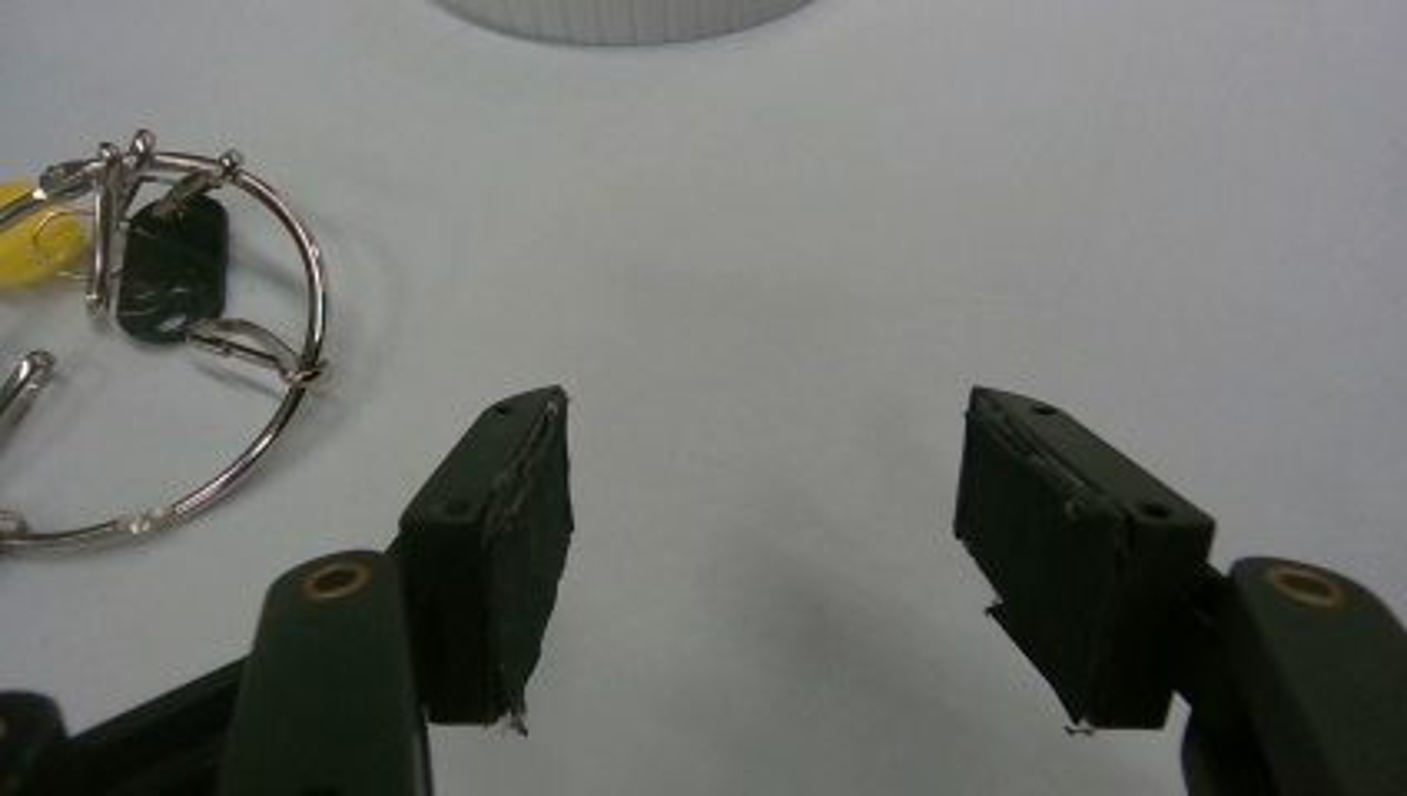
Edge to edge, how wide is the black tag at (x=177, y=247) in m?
approx. 0.022 m
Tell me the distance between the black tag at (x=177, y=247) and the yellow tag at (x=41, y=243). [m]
approx. 0.027 m
